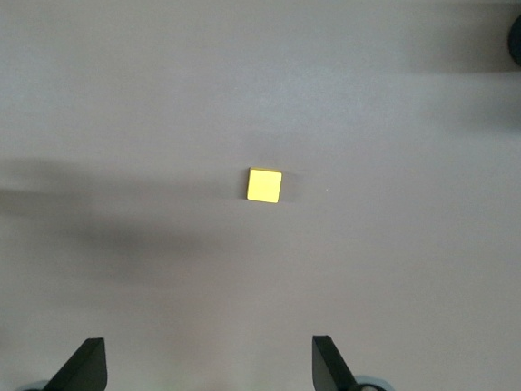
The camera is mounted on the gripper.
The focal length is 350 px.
* **the yellow block width (real):** 4.9 cm
